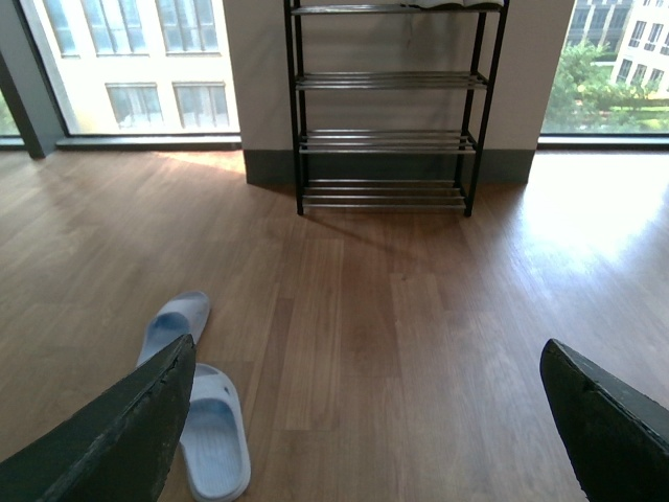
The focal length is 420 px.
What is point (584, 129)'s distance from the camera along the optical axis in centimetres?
159.9

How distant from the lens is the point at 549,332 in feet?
2.643

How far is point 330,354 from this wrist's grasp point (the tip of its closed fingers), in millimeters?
685

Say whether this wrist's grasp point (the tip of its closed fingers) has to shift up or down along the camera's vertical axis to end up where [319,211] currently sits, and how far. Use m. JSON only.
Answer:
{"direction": "up", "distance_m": 0.153}

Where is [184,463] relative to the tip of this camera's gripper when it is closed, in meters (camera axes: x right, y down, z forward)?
(-0.217, 0.267, 0.475)

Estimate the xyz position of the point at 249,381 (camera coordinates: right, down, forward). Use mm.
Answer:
(-148, 216, 717)

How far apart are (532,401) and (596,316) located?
0.292 m

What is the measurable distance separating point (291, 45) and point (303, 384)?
82.6cm

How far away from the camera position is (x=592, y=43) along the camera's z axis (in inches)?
56.96

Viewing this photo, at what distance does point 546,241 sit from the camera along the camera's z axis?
3.598 ft

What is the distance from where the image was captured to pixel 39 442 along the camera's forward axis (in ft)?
0.213

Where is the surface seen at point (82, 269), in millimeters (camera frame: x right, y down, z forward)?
(-610, 32, 997)

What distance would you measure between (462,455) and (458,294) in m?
0.380

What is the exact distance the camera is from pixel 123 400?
7.4cm

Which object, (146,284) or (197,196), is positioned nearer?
(146,284)

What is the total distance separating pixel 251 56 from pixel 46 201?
808 millimetres

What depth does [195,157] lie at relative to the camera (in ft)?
5.411

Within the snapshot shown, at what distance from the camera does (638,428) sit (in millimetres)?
71

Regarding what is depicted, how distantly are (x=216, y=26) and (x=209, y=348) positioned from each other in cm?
133.2

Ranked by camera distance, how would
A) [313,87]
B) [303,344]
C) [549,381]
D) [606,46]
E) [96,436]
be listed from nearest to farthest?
[96,436], [549,381], [303,344], [313,87], [606,46]

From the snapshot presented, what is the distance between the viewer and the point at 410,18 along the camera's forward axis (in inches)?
43.23

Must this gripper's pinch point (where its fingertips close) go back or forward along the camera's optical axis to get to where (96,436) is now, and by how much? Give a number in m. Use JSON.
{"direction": "back", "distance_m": 0.035}

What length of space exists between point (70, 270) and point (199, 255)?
0.996ft

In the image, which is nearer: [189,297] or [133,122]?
[189,297]

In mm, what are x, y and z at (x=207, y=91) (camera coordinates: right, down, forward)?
(-520, -672, 1692)

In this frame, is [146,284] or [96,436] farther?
[146,284]

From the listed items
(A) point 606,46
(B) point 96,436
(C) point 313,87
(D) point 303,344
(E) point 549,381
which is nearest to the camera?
(B) point 96,436
